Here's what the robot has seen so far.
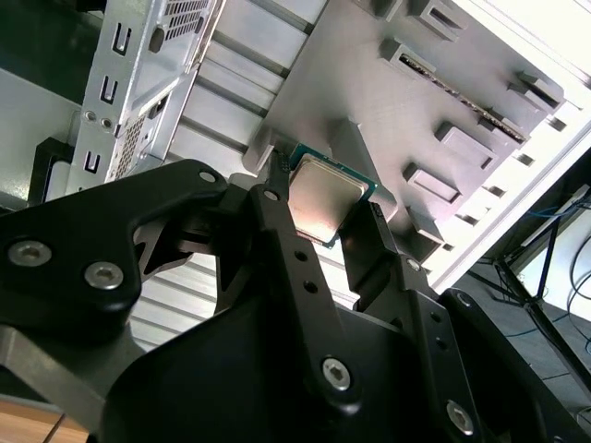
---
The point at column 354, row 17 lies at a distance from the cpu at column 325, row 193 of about 20 cm.
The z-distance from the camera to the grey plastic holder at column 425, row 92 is 32 cm.
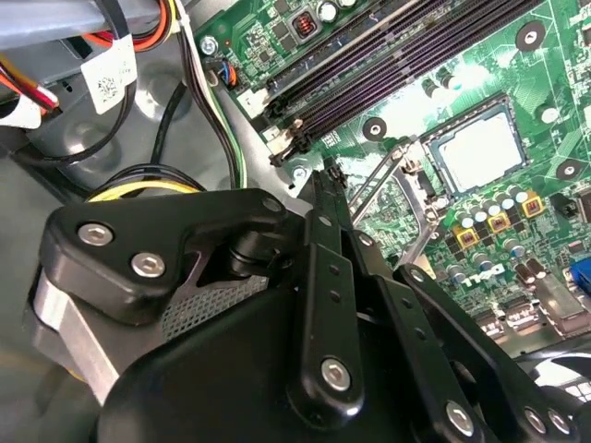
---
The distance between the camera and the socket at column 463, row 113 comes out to 17 cm.
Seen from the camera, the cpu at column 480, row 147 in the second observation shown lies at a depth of 18 cm.
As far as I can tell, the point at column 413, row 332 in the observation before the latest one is 9 cm from the camera.
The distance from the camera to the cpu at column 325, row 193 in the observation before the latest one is 15 cm.
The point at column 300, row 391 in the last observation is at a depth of 6 cm.
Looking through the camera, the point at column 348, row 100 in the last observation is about 17 cm away.
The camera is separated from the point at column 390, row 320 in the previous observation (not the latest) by 10 cm.
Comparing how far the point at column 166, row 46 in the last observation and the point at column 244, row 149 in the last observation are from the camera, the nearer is the point at column 166, row 46 in the last observation.
